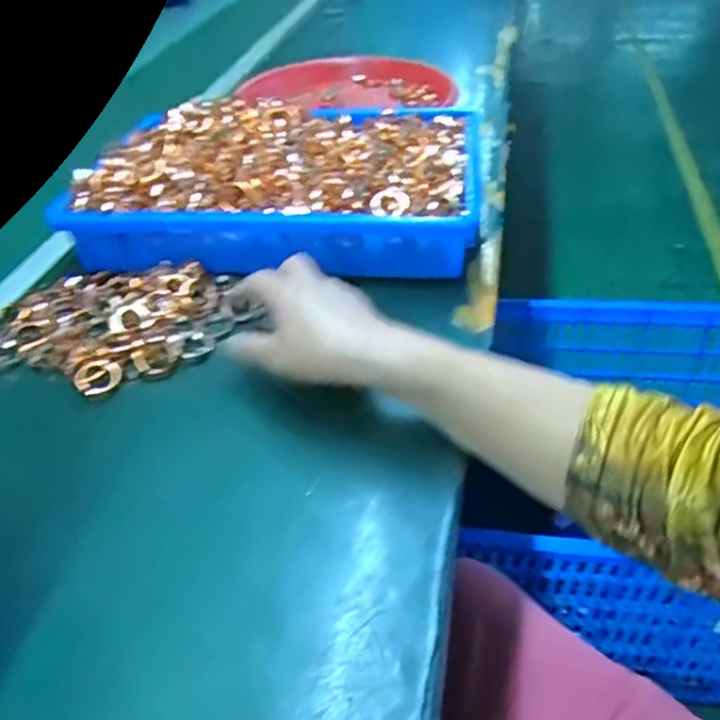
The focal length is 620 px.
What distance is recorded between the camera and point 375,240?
499mm

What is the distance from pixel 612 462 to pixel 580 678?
0.291 m

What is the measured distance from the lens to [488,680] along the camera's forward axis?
528mm

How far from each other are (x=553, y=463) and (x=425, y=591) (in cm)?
10.8

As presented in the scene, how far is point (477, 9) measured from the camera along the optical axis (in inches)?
48.84

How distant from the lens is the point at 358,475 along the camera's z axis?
39.8 centimetres

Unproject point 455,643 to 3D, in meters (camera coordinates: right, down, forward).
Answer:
(0.085, 0.253, 0.554)

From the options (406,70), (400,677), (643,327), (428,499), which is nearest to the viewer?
(400,677)

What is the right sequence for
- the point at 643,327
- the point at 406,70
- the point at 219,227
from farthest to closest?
1. the point at 643,327
2. the point at 406,70
3. the point at 219,227

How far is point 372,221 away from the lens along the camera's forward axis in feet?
1.590

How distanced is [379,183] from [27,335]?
0.308m

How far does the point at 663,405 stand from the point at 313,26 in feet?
3.185

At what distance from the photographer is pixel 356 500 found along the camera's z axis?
0.391m

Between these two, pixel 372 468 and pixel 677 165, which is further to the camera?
pixel 677 165

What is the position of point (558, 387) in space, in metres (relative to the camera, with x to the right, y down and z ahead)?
(0.118, 0.017, 0.370)

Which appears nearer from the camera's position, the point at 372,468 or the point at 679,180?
the point at 372,468

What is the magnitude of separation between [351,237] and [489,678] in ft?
1.280

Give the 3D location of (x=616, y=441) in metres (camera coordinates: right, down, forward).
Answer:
(0.138, 0.044, 0.335)

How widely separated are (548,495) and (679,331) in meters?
0.801

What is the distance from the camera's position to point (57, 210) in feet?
1.723

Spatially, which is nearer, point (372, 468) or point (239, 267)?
point (372, 468)

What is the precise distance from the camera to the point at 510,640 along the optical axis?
555mm

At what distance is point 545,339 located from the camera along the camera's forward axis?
1067 mm
